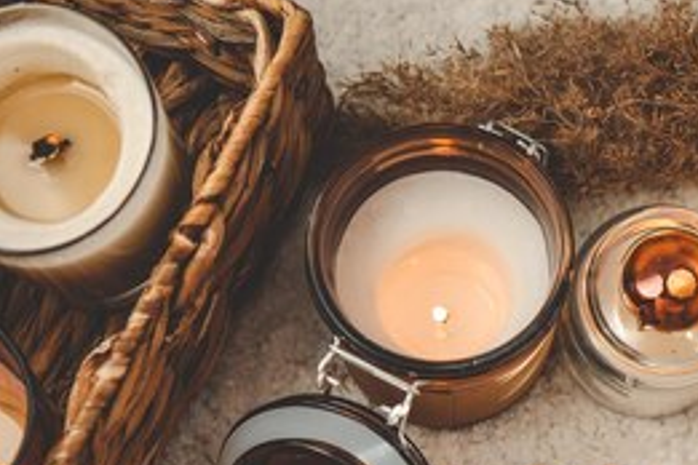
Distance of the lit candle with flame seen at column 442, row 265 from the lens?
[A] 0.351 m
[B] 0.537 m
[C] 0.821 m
[C]
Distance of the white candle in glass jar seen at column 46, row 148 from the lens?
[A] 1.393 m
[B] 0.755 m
[B]
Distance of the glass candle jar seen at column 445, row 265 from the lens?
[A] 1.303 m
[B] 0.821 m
[B]
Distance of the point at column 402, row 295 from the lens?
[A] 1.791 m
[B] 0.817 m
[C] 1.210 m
[B]
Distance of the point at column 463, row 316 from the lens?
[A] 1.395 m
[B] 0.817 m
[B]
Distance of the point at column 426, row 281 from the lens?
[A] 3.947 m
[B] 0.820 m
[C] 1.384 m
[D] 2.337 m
[B]
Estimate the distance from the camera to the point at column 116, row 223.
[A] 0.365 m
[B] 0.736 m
[B]
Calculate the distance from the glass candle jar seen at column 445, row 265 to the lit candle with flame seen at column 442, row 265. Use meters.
0.001 m
